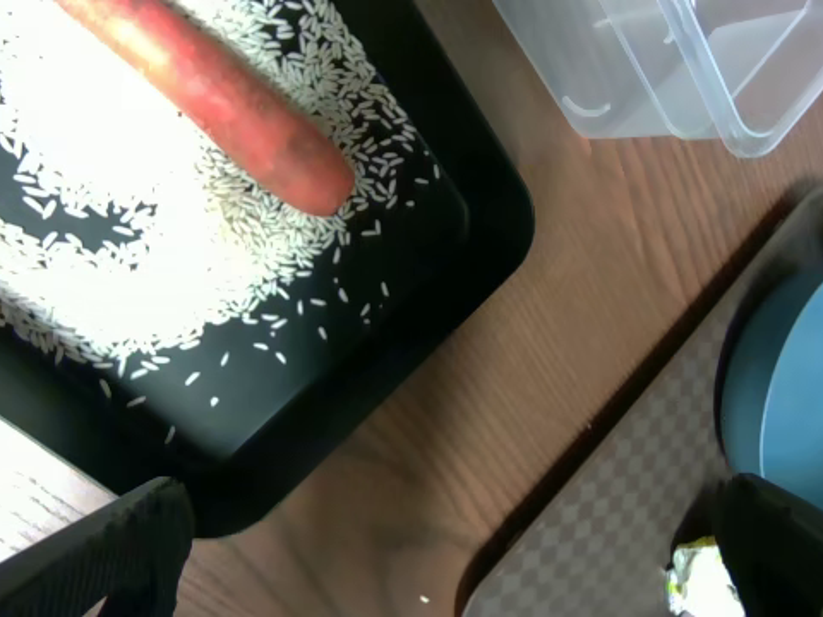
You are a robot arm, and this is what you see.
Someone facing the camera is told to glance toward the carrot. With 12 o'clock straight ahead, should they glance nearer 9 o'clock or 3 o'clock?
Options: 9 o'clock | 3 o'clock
3 o'clock
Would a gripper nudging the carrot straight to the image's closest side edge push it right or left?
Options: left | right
left
